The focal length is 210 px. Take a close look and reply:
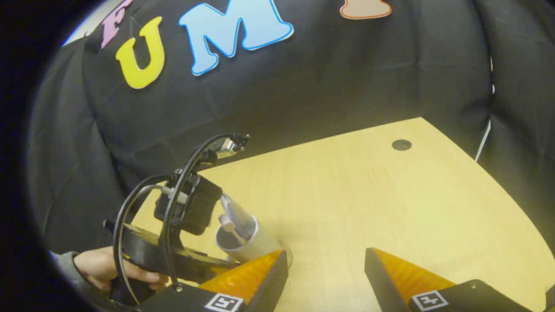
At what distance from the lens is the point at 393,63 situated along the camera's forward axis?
0.439m

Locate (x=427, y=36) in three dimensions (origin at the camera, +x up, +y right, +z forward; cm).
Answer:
(39.3, 37.6, 34.7)

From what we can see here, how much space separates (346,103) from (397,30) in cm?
29.6

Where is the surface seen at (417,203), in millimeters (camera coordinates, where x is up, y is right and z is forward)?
(-95, 243, 287)

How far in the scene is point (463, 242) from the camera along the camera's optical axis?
17.8 cm

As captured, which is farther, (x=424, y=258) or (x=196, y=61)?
(x=196, y=61)

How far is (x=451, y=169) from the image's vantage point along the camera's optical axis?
0.308 m

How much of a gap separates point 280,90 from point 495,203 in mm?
603

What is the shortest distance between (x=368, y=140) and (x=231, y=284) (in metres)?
0.532

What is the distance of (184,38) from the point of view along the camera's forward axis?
1.696ft

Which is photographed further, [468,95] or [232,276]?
[468,95]

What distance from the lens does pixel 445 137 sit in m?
0.401

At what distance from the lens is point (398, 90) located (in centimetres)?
47.9

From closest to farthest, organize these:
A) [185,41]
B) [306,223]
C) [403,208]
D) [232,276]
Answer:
[232,276], [403,208], [306,223], [185,41]

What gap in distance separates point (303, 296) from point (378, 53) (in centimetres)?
63.8

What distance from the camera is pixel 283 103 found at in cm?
57.6

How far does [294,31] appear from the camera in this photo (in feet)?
1.435

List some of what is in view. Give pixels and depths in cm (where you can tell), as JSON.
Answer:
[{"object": "desktop", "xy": [376, 198], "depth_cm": 34.0}, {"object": "cup", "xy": [253, 240]}]
